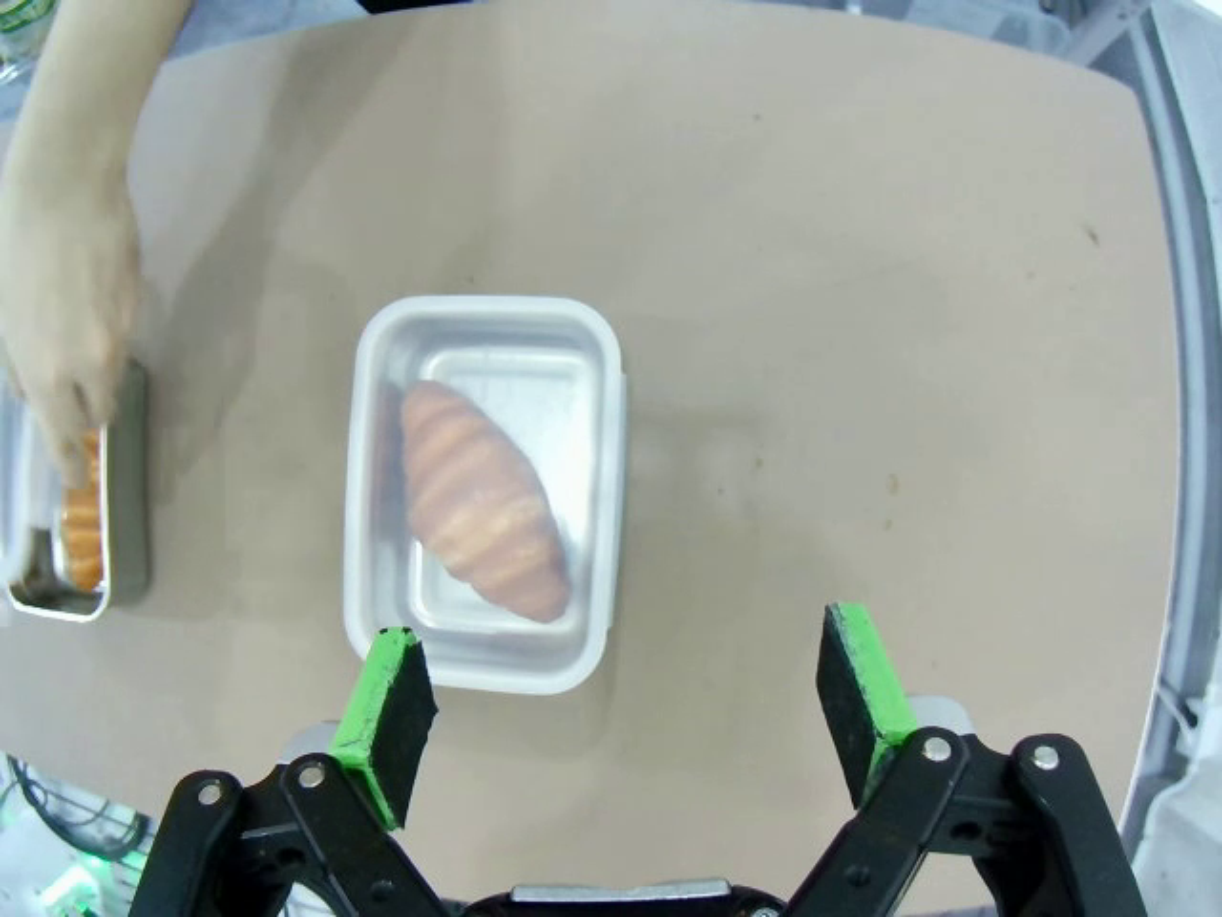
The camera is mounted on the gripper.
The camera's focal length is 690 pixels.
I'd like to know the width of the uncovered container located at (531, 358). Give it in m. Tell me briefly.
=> Around 0.15 m, I'd say.
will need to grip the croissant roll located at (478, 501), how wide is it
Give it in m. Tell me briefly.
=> I'd estimate 0.07 m.
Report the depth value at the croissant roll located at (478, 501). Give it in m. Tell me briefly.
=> That's 0.35 m.
